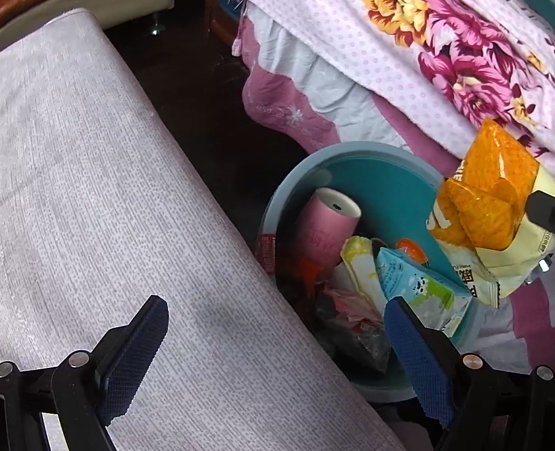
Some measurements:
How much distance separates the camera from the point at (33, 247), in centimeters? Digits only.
13
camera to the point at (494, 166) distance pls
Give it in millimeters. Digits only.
139
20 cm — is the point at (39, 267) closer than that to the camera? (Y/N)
Y
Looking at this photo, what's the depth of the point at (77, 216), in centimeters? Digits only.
14
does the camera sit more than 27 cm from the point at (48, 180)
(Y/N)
N
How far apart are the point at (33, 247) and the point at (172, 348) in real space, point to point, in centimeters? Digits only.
10
